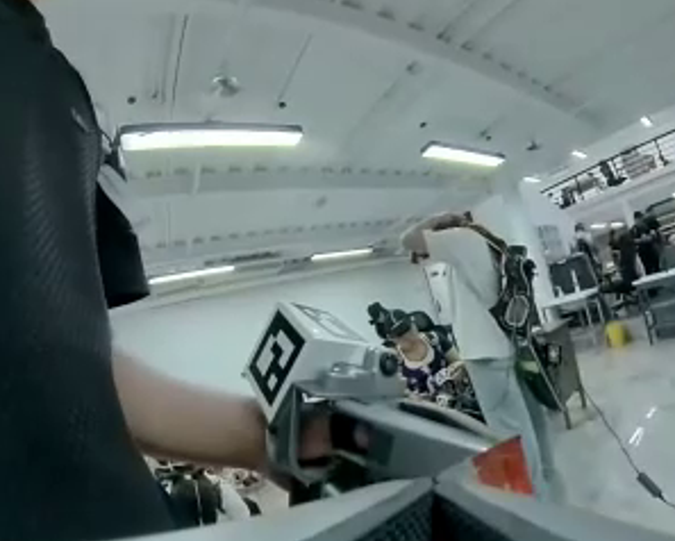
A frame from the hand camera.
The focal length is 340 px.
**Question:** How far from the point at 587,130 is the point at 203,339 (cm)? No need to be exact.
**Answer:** 583

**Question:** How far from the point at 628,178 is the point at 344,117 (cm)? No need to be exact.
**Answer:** 375

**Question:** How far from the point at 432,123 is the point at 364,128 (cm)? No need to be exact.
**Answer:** 67

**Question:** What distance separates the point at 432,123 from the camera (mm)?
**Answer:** 3161

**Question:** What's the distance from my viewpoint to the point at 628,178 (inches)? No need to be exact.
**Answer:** 137

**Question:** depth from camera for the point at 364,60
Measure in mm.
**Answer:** 2246

